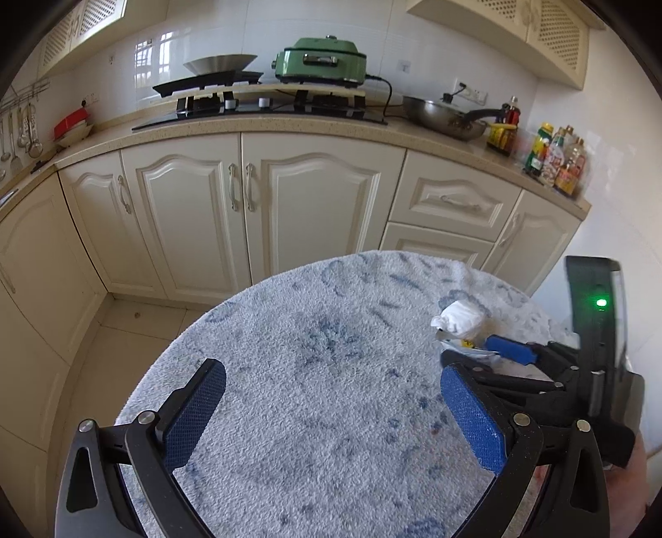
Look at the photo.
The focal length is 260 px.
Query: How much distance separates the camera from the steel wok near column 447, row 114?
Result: I'd estimate 0.609 m.
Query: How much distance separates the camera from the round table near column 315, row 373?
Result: I'd estimate 0.200 m.
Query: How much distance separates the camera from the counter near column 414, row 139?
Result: I'd estimate 0.530 m.
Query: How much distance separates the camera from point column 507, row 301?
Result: I'd estimate 0.285 m.
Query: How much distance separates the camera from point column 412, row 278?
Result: I'd estimate 0.291 m.
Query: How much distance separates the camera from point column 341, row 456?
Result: I'd estimate 0.155 m.
